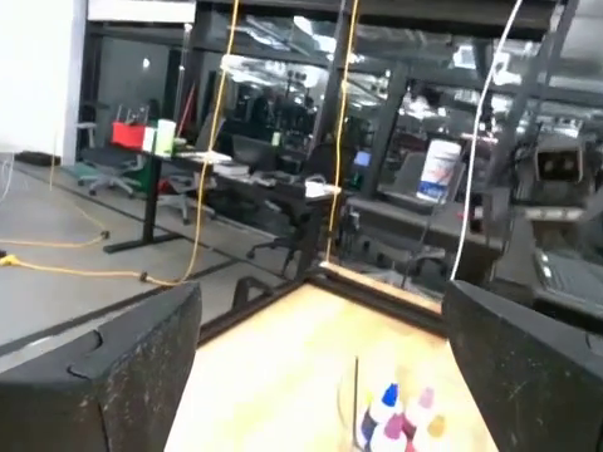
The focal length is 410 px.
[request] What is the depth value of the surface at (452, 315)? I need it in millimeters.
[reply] Roughly 104mm.
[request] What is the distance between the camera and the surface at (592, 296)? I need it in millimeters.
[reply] Its depth is about 1005mm.
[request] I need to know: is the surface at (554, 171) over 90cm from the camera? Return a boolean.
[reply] False
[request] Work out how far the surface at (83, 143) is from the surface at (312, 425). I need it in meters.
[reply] Around 5.051m.
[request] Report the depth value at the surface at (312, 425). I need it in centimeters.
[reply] Its depth is about 48.6cm.
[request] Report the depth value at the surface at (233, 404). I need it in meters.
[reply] 0.485m from the camera.
